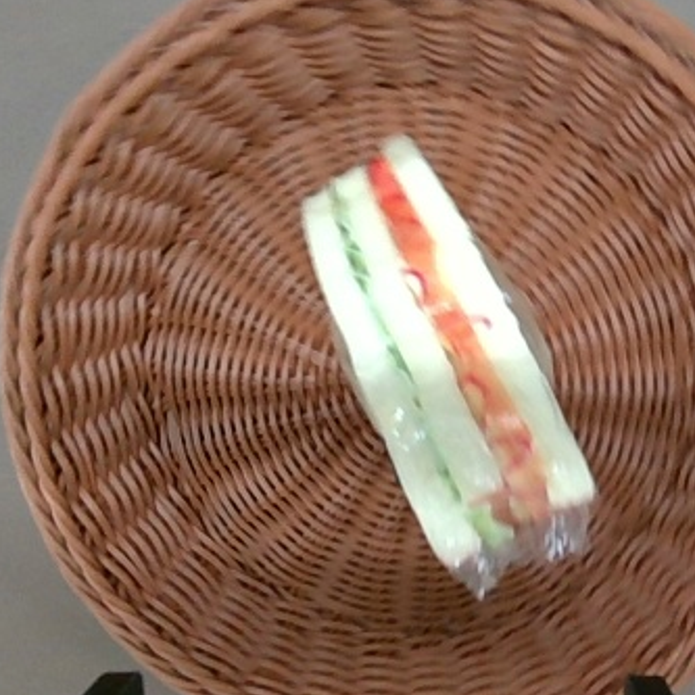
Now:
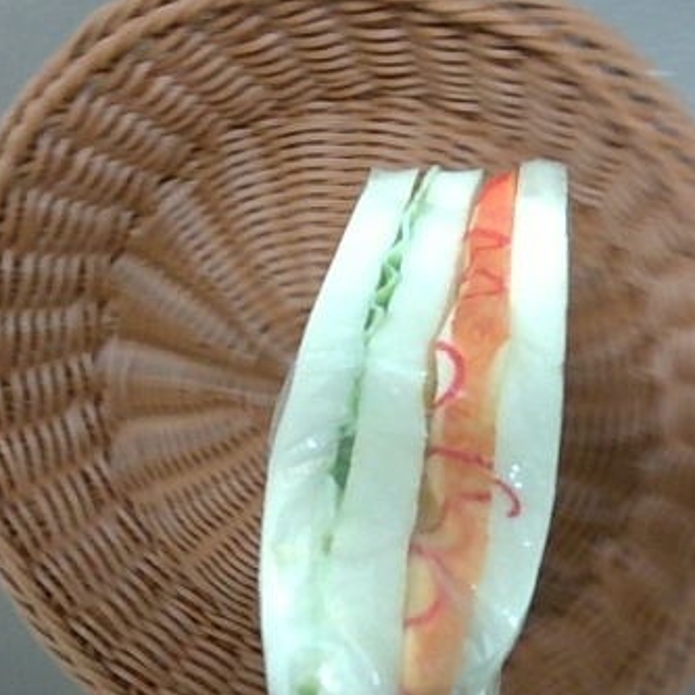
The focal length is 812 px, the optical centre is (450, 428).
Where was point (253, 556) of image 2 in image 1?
[380, 560]
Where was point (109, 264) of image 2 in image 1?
[141, 349]
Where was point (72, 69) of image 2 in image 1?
[65, 170]
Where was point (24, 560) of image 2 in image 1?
[179, 649]
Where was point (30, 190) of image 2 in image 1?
[57, 302]
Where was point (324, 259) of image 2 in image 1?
hidden
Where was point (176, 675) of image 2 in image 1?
out of view
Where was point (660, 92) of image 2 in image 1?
out of view
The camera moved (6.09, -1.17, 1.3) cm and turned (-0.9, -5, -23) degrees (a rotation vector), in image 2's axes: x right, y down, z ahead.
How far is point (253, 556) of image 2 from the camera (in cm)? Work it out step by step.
In image 1: (380, 560)
Lens distortion: small
With the camera's turn undone = (380, 560) rotated by (0.9, 5, 23) degrees = (406, 523)
Shift in x = 406 - 253 = 153 px
Pixels from centre = 406 - 450 = -44 px
Depth = (focal length · move right - pixels from centre · move ahead) / shift = (812 · 6.09 - (-44) · 1.3) / 153 = (4945.08 - (-57.2)) / 153 = 5002.28 / 153 = 32.7 cm
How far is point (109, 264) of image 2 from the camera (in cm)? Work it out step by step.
In image 1: (141, 349)
Lens distortion: small
With the camera's turn undone = (141, 349) rotated by (0.9, 5, 23) degrees = (273, 241)
Shift in x = 273 - 109 = 164 px
Pixels from centre = 273 - 450 = -177 px
Depth = (focal length · move right - pixels from centre · move ahead) / shift = (812 · 6.09 - (-177) · 1.3) / 164 = (4945.08 - (-230.1)) / 164 = 5175.18 / 164 = 31.6 cm
